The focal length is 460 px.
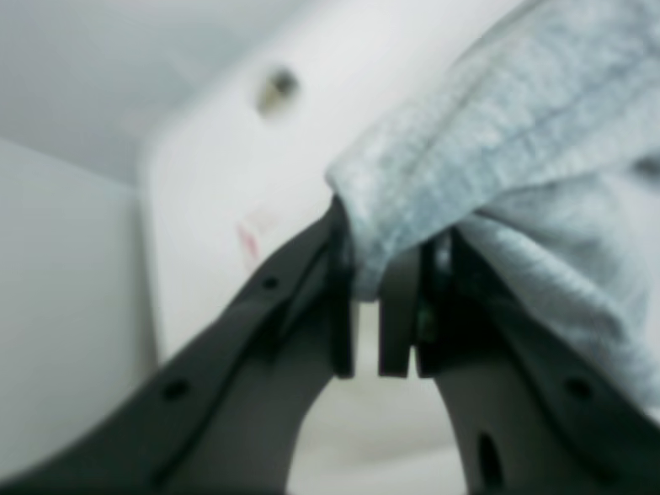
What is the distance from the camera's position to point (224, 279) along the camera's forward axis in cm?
47.7

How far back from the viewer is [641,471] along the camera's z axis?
0.047 metres

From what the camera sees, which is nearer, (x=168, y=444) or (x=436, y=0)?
(x=168, y=444)

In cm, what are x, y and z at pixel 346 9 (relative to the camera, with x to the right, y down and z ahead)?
(1.7, -23.9, 45.5)

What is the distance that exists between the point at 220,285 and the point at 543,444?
44.2cm

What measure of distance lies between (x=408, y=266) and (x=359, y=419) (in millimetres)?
268

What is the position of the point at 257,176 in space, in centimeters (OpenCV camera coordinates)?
(-7.3, -7.4, 48.2)

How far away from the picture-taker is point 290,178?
44.9cm

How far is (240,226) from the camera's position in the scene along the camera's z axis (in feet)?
1.576

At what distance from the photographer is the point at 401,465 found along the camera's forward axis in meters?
0.305

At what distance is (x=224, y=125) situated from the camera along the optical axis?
54.3cm

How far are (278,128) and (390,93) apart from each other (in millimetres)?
136

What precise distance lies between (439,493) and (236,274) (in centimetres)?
27.2

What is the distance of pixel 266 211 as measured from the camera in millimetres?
459

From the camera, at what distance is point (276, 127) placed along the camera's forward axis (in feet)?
1.579

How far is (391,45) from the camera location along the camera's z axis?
0.407 meters

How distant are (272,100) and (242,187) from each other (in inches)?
3.89

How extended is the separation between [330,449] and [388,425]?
0.052 meters

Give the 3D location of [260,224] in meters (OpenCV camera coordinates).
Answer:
(-0.066, -0.023, 0.461)
